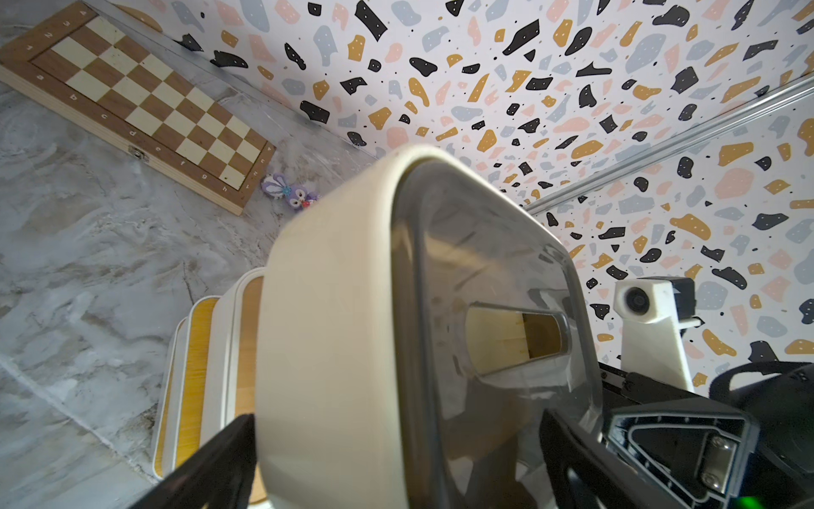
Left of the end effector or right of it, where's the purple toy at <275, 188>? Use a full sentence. Relative to the end effector, the purple toy at <275, 188> falls on the left.
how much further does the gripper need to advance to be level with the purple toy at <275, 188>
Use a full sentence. The approach-axis offset between the TCP and the purple toy at <275, 188> is 0.384 m.
